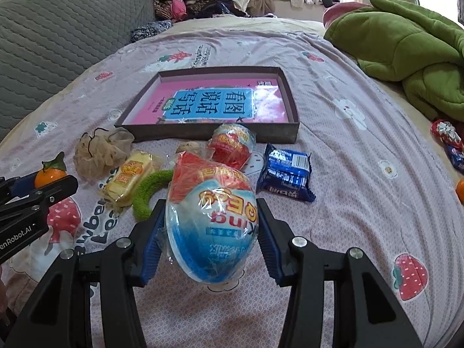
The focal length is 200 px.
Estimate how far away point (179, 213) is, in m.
0.089
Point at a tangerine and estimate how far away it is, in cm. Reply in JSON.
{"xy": [49, 177], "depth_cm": 13.9}
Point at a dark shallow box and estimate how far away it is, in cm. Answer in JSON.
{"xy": [187, 132], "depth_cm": 29.9}
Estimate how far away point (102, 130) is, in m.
0.298
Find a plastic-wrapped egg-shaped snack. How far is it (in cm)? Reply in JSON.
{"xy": [212, 217], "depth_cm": 8.4}
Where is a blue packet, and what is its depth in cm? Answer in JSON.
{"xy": [286, 173], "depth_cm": 21.0}
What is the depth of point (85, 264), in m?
0.061
